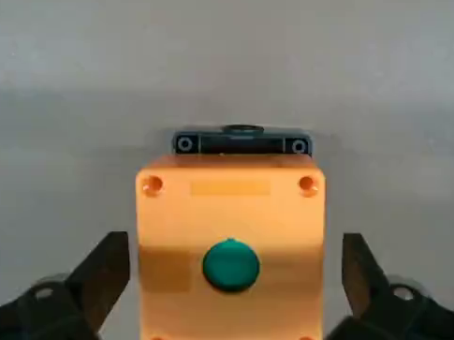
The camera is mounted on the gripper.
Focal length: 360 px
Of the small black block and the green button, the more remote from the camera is the small black block.
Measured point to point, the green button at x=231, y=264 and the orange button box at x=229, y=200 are 1 in apart.
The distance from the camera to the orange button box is 5 in.
